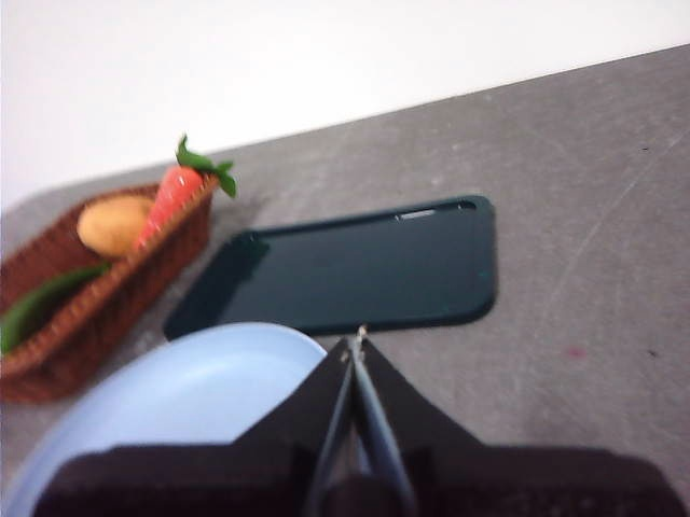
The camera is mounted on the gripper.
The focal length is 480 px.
### How far ahead, along the approach direction, is the flat dark board at pixel x=368, y=268 from the gripper fingers?
About 249mm

### How far do I need to slide sideways to line up with the flat dark board at pixel x=368, y=268?
13mm to the right

